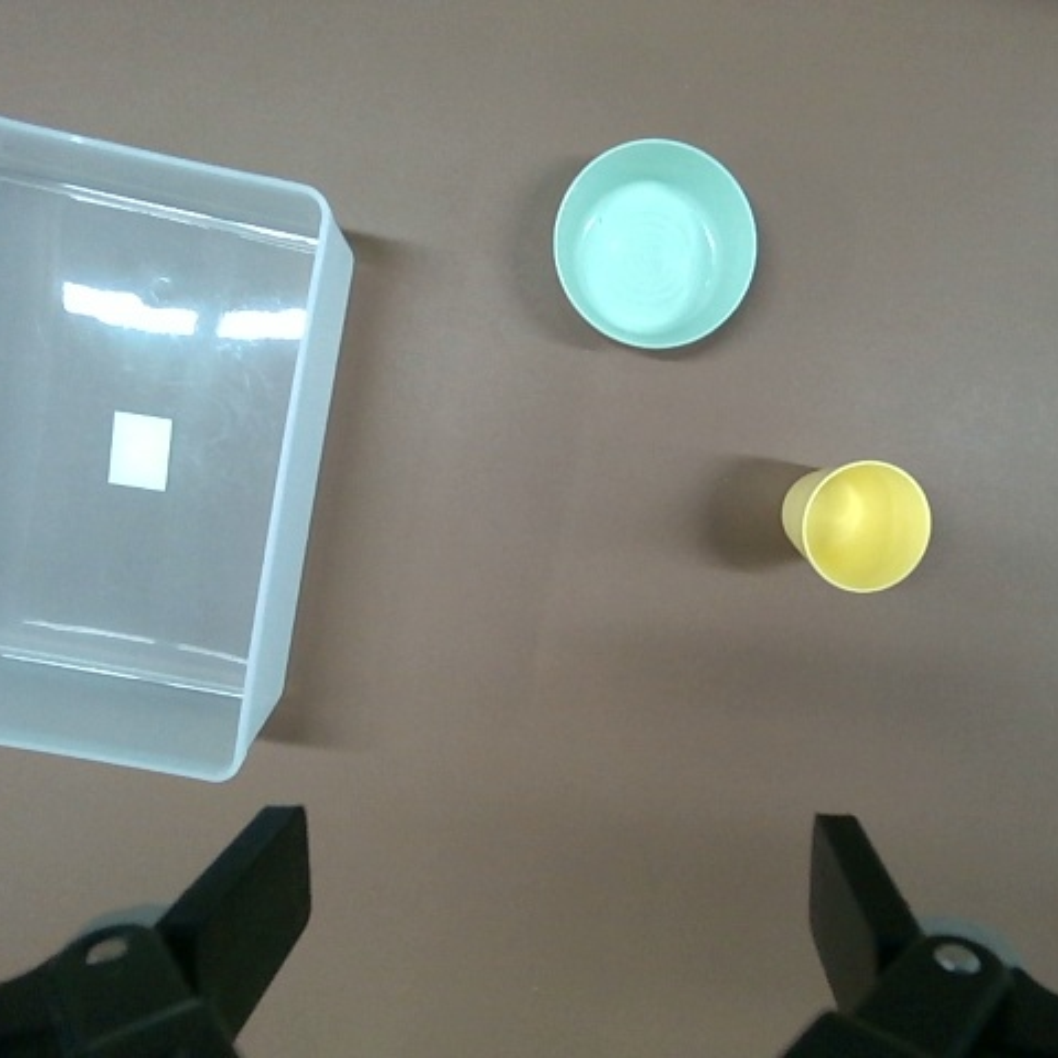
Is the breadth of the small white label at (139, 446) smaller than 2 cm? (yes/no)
No
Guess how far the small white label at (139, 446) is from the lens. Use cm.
53.5 cm
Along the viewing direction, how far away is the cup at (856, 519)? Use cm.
57.0 cm
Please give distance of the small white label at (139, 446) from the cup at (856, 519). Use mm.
464 mm
